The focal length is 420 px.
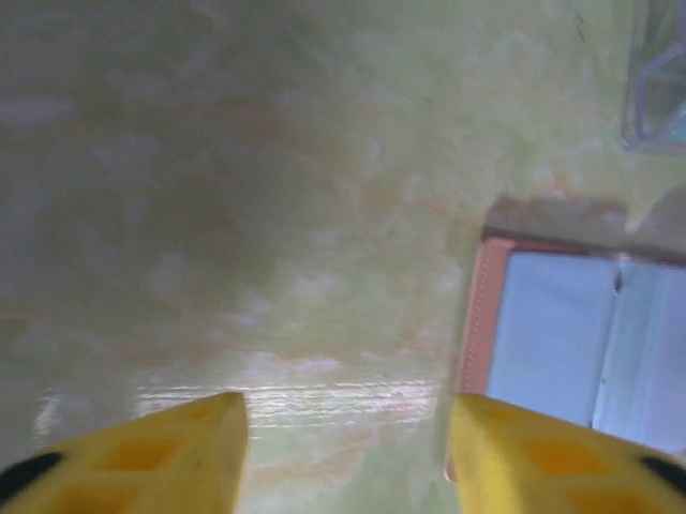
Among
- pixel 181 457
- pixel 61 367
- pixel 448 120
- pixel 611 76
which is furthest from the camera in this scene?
pixel 611 76

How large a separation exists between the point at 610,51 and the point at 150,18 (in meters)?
0.185

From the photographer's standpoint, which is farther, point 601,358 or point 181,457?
point 601,358

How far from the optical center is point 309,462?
0.163m

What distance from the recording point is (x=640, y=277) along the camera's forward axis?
0.620ft

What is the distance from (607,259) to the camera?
0.184m

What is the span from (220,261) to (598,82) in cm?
17.6

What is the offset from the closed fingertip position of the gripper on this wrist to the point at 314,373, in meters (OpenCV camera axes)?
(-0.012, 0.014, 0.064)

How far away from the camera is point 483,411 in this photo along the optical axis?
0.079 m

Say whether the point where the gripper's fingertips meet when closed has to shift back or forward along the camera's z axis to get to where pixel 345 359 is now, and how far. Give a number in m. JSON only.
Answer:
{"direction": "forward", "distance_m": 0.067}

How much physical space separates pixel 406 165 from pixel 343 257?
42 millimetres

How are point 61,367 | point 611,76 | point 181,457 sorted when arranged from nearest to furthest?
point 181,457, point 61,367, point 611,76

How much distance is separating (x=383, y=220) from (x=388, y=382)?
65mm

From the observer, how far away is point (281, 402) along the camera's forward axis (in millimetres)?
156

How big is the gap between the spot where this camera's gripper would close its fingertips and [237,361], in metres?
0.067

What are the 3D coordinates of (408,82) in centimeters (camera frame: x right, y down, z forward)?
(2.4, -6.4, 15.5)

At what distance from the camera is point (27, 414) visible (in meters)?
0.131

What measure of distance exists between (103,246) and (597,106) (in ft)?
0.670

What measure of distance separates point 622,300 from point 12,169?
0.770 feet

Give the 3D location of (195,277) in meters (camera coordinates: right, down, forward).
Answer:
(-0.049, 0.007, 0.141)

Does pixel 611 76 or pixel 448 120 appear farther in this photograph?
pixel 611 76

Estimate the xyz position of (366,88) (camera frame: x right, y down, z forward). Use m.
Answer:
(0.008, -0.060, 0.151)

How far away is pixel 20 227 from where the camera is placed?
0.406 feet

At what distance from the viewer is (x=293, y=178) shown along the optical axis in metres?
0.147

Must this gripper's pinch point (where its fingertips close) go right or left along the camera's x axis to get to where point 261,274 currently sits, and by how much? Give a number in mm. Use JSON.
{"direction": "left", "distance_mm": 30}

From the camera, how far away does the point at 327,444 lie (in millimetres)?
165

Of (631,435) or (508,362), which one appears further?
(631,435)
